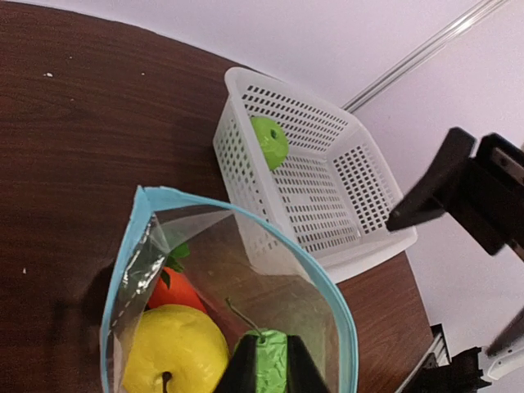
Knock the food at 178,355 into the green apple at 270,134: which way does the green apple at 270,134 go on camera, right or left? right
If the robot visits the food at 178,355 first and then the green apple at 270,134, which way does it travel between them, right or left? right
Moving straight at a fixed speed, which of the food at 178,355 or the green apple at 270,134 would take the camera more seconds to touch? the green apple
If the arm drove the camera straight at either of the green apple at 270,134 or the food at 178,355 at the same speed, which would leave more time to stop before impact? the green apple
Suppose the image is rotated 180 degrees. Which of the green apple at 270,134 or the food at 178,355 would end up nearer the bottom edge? the green apple
